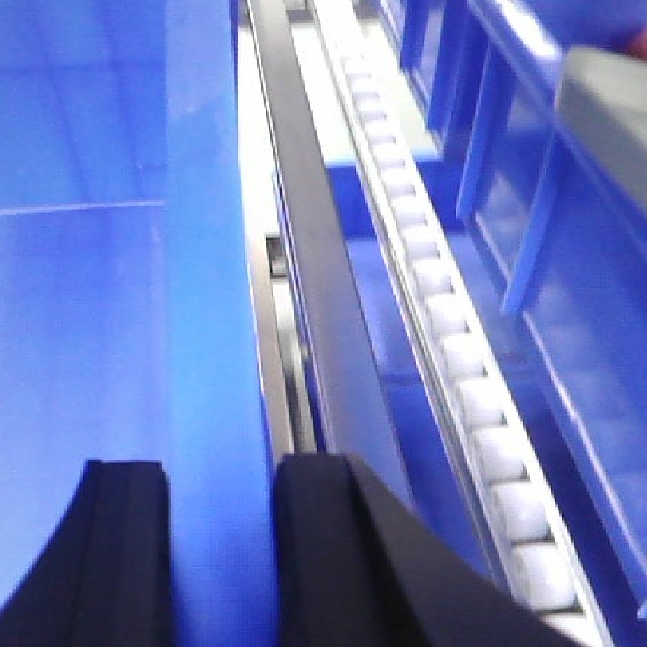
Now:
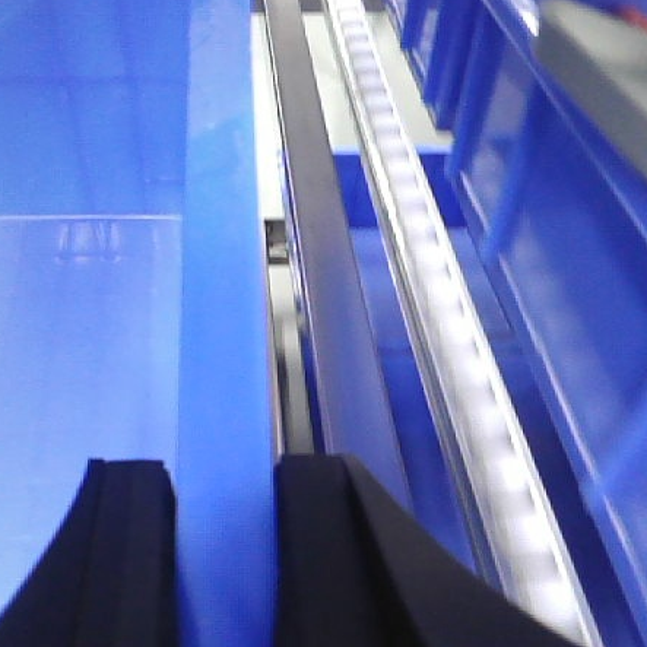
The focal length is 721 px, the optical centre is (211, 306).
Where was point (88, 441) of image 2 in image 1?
[90, 439]
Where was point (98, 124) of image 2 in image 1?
[86, 118]
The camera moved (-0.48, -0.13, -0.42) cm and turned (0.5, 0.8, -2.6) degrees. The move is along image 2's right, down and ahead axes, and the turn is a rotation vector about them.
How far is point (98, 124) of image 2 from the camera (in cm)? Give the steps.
Match in image 1: (86, 118)
Lens distortion: small
Without the rotation = (86, 118) rotated by (-0.5, -0.8, 2.6) degrees = (84, 119)
Disparity in x = 84 − 98 = -14 px
Pixels from centre = 84 − 211 = -127 px
Depth = (focal length × move right − pixels from centre × move ahead) ÷ disparity = (721 × (-0.48) − (-127) × (-0.42)) ÷ (-14) = (-346.08 − 53.34) ÷ (-14) = -399.42 ÷ (-14) = 28.5 cm
